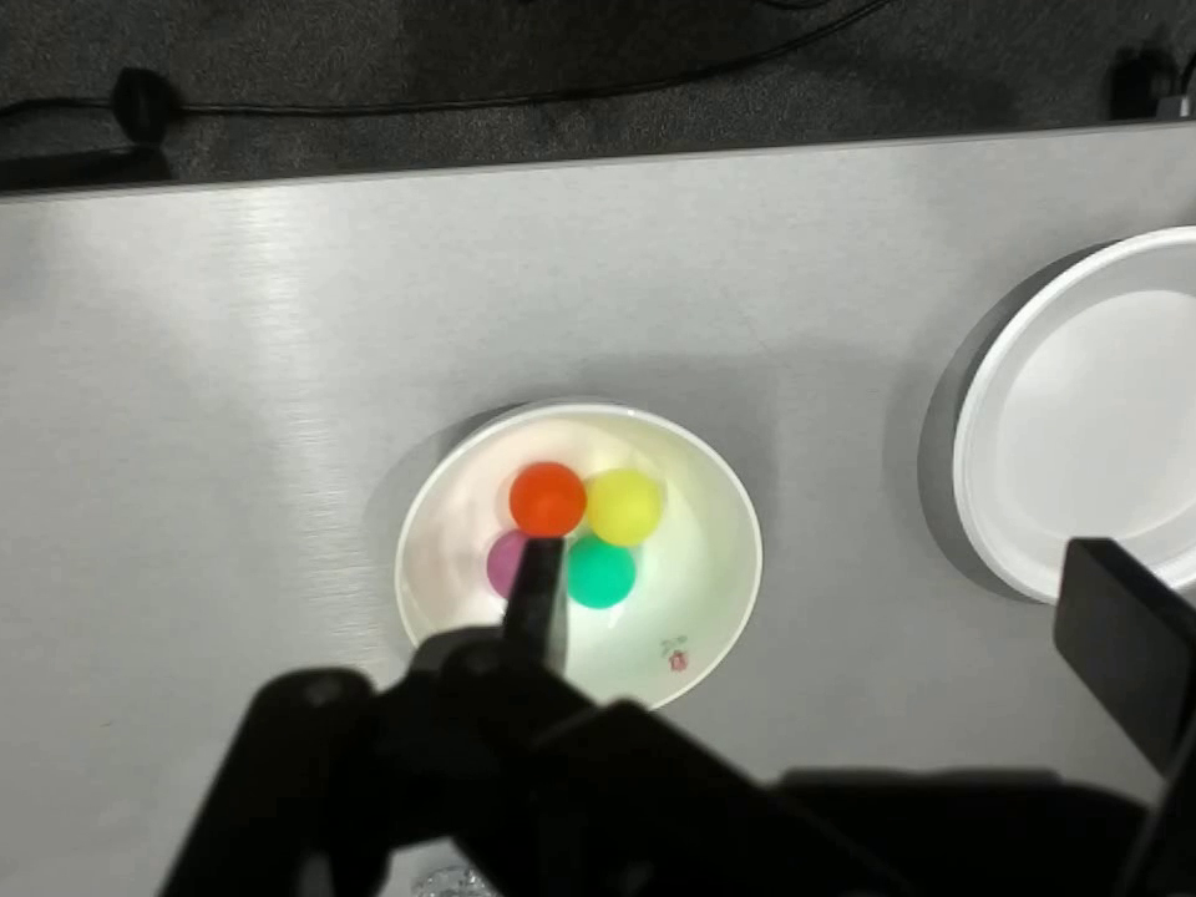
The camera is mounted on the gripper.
How wide is the yellow ball at [624, 493], so I know how far to open the claw, in metres? Format: JSON
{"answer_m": 0.038}

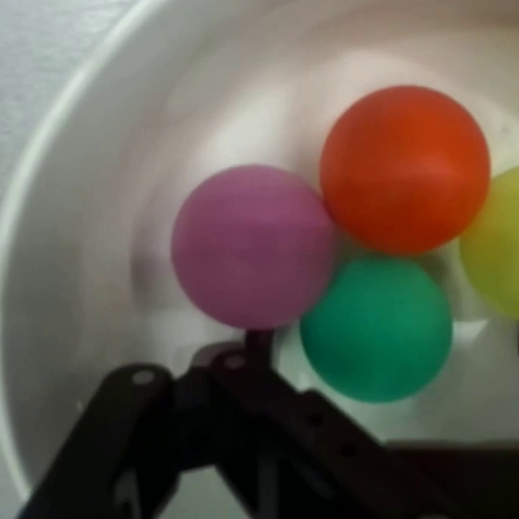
How wide is the green ball at [376, 331], so I know how far to open the claw, in metres? Format: JSON
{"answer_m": 0.035}

